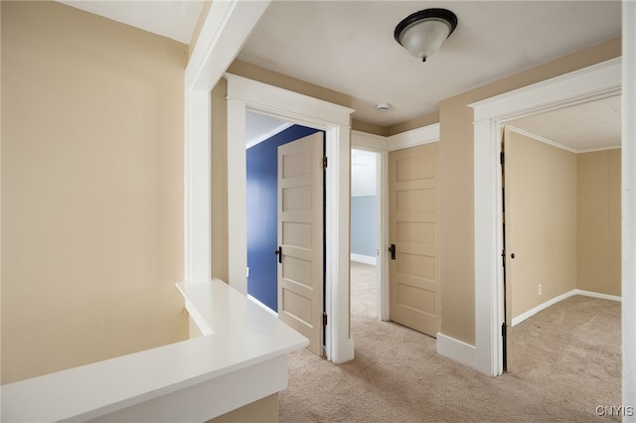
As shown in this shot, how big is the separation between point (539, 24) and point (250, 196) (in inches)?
141

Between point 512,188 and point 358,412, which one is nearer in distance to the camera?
point 358,412

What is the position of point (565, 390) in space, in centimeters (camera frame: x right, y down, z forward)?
(184, 133, 209)

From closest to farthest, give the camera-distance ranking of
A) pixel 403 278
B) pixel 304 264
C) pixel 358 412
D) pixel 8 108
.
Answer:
1. pixel 8 108
2. pixel 358 412
3. pixel 304 264
4. pixel 403 278

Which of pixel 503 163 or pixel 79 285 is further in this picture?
pixel 503 163

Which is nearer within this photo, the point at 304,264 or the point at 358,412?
the point at 358,412

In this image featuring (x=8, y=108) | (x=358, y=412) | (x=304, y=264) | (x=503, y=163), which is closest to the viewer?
(x=8, y=108)

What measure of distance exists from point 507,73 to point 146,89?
2521 millimetres

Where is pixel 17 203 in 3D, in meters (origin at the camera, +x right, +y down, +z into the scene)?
(-1.40, -0.04, 1.31)

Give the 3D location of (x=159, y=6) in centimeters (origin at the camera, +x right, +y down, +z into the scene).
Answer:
(-80, -104, 143)

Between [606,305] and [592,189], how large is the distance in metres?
1.76

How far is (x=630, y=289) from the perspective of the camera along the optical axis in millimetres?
365

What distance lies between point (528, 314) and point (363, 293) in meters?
2.27

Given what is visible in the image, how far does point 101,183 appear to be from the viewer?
4.89 ft

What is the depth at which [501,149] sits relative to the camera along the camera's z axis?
7.65 feet

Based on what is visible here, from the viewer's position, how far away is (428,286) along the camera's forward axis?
308cm

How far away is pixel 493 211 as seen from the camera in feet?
7.48

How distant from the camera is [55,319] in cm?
138

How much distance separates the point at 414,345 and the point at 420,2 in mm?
2825

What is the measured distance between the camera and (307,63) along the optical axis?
2.00m

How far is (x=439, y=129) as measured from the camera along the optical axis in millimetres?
2709

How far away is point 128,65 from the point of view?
156 cm

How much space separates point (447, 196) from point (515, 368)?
1560 millimetres
